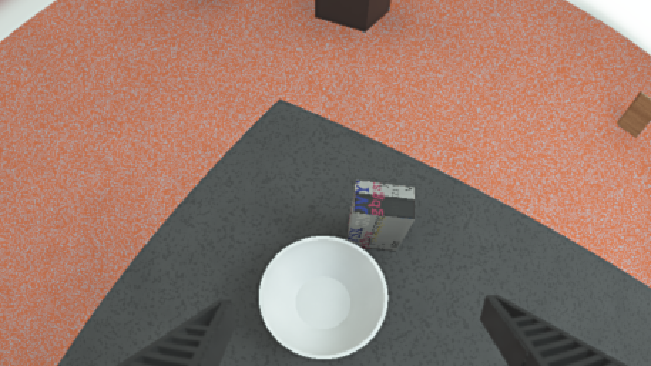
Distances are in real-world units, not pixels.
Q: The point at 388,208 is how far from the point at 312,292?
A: 9.0cm.
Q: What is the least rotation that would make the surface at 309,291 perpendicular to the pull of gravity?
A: 1°.
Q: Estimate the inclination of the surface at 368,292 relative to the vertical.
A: 46°.
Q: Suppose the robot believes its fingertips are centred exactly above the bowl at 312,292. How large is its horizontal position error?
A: 3.9cm.
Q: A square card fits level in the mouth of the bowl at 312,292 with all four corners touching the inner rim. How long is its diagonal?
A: 8.7cm.
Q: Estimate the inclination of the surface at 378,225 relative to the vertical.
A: 0°.
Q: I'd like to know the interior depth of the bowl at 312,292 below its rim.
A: 2.5cm.
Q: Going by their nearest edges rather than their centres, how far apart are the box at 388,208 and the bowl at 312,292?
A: 0.7cm.
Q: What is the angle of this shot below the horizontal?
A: 56°.
